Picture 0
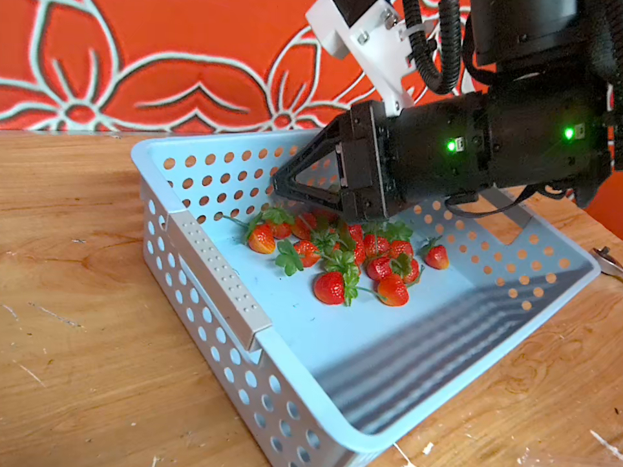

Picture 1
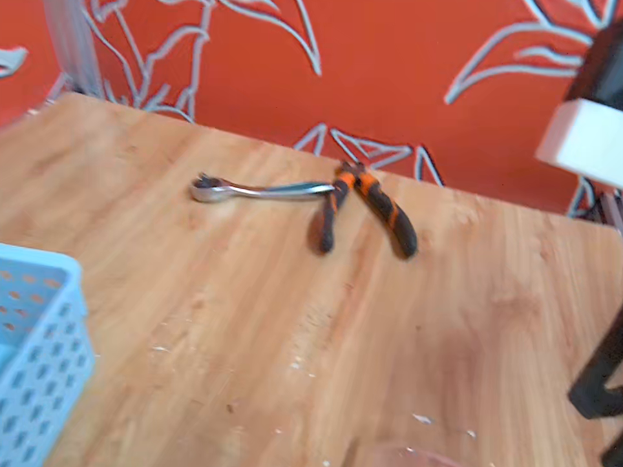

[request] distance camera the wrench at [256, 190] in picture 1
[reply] about 463 mm
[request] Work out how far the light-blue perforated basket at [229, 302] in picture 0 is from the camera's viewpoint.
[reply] about 197 mm
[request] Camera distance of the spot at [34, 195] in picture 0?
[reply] about 320 mm
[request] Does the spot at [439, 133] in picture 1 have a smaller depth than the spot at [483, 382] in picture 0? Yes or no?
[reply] no
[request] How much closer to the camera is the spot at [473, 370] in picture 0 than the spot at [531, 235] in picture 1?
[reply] 247 mm
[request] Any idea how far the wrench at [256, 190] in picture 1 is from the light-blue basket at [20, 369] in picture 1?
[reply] about 293 mm
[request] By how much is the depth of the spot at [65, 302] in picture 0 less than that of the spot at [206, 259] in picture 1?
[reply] 130 mm
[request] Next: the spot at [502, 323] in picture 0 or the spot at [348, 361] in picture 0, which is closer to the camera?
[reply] the spot at [348, 361] in picture 0
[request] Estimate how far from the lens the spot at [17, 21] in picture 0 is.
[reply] about 354 mm
